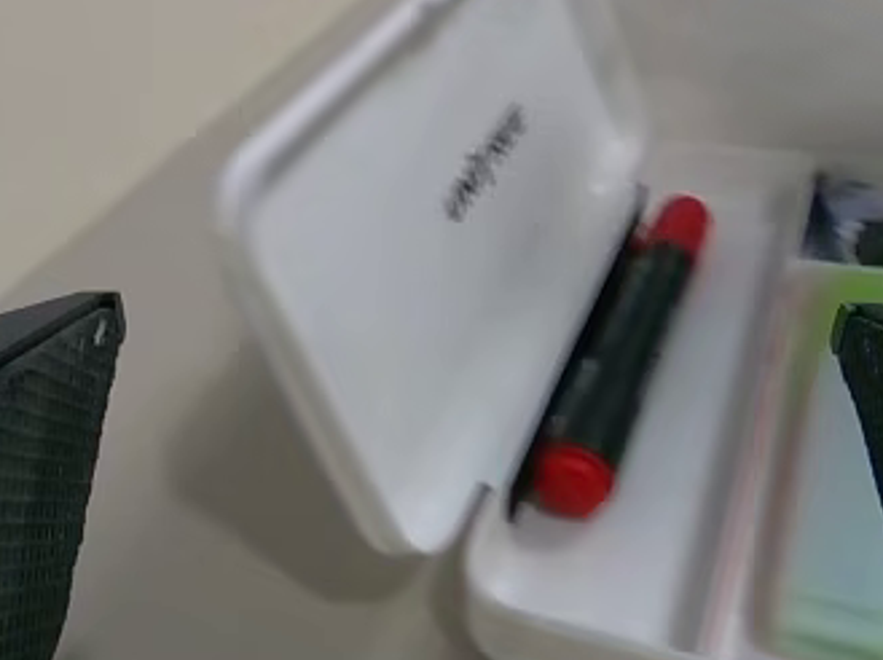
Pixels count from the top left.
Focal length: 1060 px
- the red cap at [575, 481] est. width (millimeters): 16
- the red cap at [575, 481] distance to camera (millimeters): 214
- the green highlighter depth (from camera) (millimeters): 190
- Euclidean distance the red marker at [591, 414] to the red cap at [575, 481] (millimeters): 16
